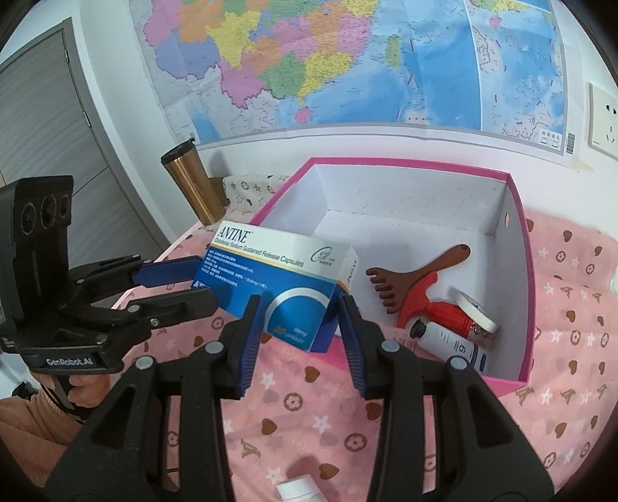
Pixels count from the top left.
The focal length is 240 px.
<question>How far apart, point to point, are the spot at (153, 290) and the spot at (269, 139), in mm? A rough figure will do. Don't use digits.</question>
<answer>three hundred seventy-eight millimetres</answer>
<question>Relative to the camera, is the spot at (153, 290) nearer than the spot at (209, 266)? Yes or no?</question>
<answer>no</answer>
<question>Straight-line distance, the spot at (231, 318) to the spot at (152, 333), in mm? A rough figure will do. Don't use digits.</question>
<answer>one hundred fifty-five millimetres</answer>
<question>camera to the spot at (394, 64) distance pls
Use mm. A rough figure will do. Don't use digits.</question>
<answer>two hundred seventeen millimetres</answer>
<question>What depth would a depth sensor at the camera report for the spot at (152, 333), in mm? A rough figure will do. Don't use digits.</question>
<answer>three hundred nineteen millimetres</answer>
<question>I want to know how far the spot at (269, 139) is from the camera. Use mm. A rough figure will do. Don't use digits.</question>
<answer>four hundred thirty-eight millimetres</answer>
